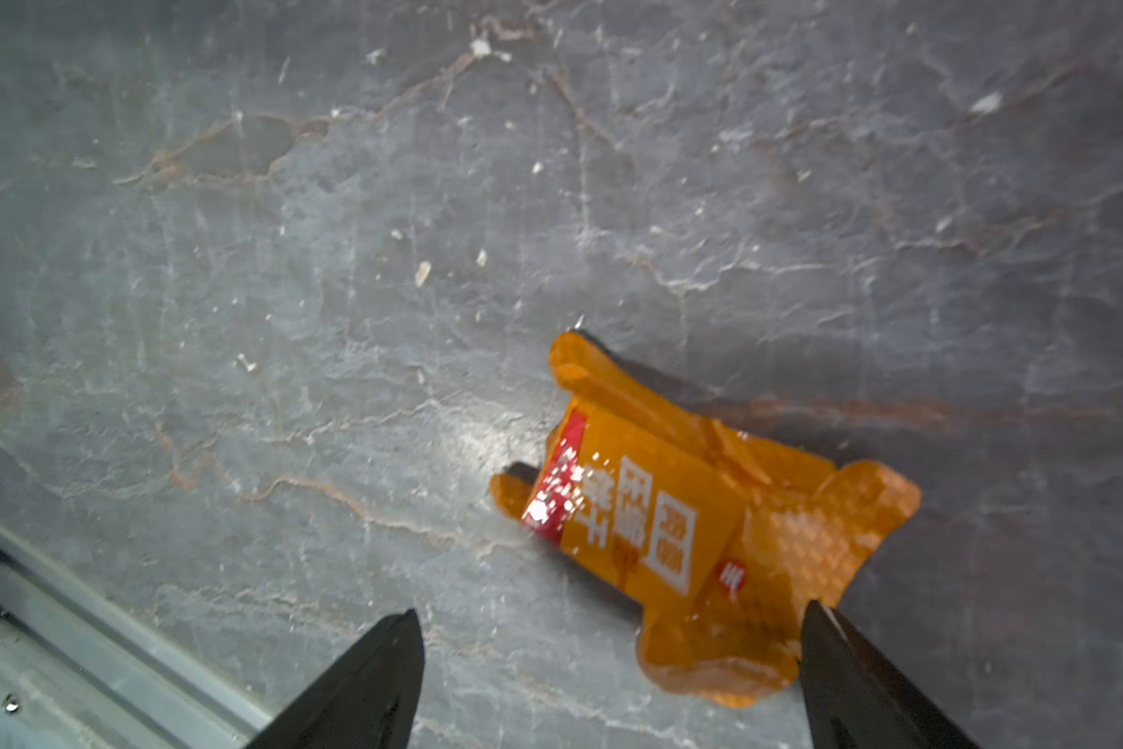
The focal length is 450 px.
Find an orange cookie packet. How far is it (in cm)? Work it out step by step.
Location: (728, 528)
Edge pixels: (539, 475), (836, 604)
Size in pixels = sqrt((836 - 539)^2 + (604 - 475)^2) = 324 px
Actual size: about 6.9 cm
Distance from the camera = focal length * actual size / size in pixels = 450 * 6.9 / 324 = 9.6 cm
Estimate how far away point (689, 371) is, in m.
0.108
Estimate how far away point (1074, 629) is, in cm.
9.2
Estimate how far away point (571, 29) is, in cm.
10.7
